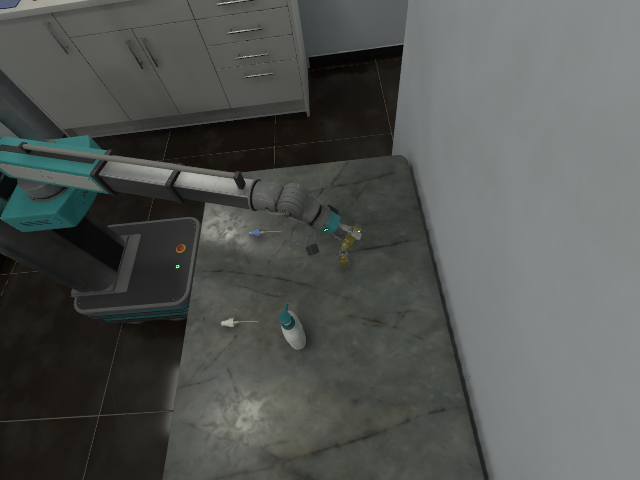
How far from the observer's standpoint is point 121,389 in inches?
63.45

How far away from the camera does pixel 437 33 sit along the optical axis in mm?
763

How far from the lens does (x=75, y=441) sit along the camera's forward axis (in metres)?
1.520

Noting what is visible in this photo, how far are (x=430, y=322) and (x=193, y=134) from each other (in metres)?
2.244

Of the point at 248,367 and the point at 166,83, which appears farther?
the point at 166,83

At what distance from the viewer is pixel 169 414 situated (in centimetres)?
153.2

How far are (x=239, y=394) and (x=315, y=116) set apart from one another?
2.047 m

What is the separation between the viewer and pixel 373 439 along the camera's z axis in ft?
2.464

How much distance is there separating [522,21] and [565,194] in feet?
0.780

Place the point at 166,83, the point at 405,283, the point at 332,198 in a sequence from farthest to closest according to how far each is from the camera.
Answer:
the point at 166,83, the point at 332,198, the point at 405,283

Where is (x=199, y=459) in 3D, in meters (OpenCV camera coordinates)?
(-0.277, 0.504, 0.769)

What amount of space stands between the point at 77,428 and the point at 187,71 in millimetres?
2018

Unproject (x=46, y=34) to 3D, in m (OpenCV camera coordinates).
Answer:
(-1.520, -1.142, 1.859)

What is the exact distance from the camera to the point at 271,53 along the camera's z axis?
201.2cm

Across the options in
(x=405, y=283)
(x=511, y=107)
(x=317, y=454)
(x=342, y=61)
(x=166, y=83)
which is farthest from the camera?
(x=342, y=61)

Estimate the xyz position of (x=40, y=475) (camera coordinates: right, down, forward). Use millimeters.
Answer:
(-1226, 1033, 1467)

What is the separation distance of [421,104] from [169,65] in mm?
1766

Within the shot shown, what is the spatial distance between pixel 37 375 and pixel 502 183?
2.214 meters

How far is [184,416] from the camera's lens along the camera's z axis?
2.681 ft

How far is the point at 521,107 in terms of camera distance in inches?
17.94

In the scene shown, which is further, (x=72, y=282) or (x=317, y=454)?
(x=72, y=282)

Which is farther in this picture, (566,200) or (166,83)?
(166,83)

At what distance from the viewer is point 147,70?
2066 mm
